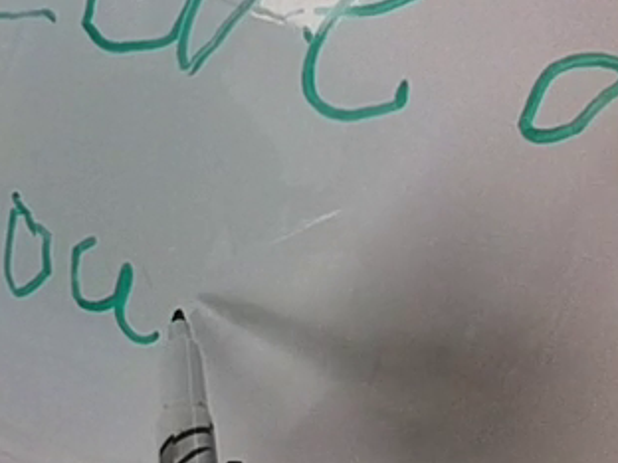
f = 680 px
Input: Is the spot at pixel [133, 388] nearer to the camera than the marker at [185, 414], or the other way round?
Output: Going with the marker at [185, 414].
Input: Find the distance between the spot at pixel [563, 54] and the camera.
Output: I'd estimate 117 millimetres.
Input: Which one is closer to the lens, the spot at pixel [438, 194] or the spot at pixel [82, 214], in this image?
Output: The closer one is the spot at pixel [438, 194].
